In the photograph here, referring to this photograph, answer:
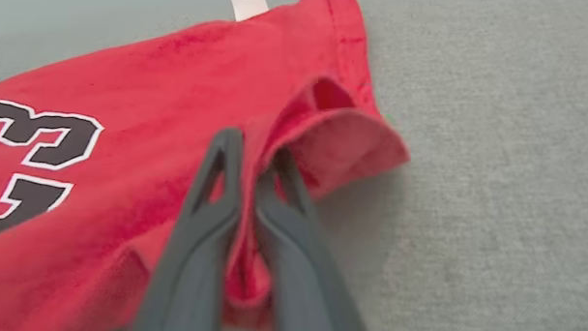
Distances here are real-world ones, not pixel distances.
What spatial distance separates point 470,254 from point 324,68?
118 mm

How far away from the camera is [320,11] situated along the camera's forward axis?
28.0 cm

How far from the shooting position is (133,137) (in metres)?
0.225

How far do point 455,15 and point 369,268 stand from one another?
19.5cm

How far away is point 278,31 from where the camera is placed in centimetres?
28.2

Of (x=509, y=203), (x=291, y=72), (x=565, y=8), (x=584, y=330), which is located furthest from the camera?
(x=565, y=8)

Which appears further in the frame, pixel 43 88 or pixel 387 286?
pixel 43 88

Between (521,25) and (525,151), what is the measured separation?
0.111 m

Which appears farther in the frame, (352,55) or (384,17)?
(384,17)

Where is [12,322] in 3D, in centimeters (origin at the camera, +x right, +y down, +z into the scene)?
(-8.7, 4.9, 14.2)

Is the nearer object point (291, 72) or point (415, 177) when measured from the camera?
point (415, 177)

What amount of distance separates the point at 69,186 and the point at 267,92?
104 millimetres

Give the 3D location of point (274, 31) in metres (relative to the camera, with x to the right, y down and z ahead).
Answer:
(-0.013, -0.083, 0.283)

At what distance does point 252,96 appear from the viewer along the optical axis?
0.237m

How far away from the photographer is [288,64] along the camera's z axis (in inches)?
9.96

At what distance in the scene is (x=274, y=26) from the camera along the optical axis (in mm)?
287

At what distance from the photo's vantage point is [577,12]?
0.276 m

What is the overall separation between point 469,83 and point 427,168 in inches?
2.55

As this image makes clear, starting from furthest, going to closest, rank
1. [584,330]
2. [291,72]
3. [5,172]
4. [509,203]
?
[291,72] > [5,172] > [509,203] > [584,330]

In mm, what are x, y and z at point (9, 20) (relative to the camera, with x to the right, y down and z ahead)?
(-489, -247, 745)

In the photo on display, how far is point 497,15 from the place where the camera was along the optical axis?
28.7 cm

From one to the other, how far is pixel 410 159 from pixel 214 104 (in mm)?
100

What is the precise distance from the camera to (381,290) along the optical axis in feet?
0.543
